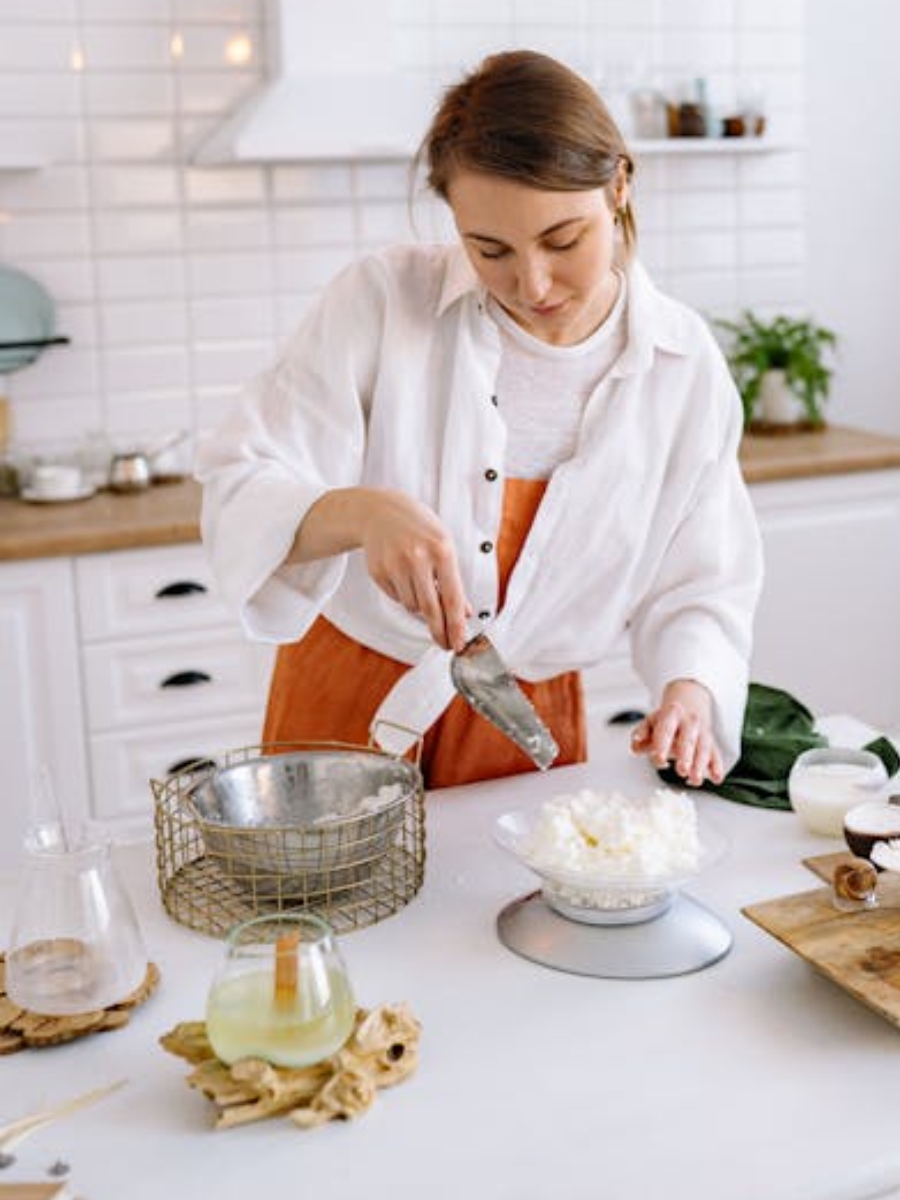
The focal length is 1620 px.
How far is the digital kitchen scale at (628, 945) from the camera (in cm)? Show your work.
Endpoints: (496, 933), (733, 941)
Actual size ≈ 22.4 cm
Size in the image = √((733 − 496)² + (941 − 933)²) = 237 px
Distance = focal length × actual size / size in the image = 1620 × 22.4 / 237 = 153.1 cm
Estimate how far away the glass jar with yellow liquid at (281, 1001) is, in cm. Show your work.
Endpoints: (282, 914), (282, 1069)
Actual size ≈ 12.2 cm
Size in the image = 1069 − 914 = 155 px
Distance = focal length × actual size / size in the image = 1620 × 12.2 / 155 = 127.5 cm
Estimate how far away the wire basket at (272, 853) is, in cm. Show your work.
Endpoints: (154, 841), (426, 841)
Actual size ≈ 27.2 cm
Size in the image = 426 − 154 = 272 px
Distance = focal length × actual size / size in the image = 1620 × 27.2 / 272 = 162.0 cm
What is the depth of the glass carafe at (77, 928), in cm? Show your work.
Endpoints: (82, 839), (81, 1015)
Actual size ≈ 15.1 cm
Size in the image = √((82 − 81)² + (1015 − 839)²) = 176 px
Distance = focal length × actual size / size in the image = 1620 × 15.1 / 176 = 139.0 cm
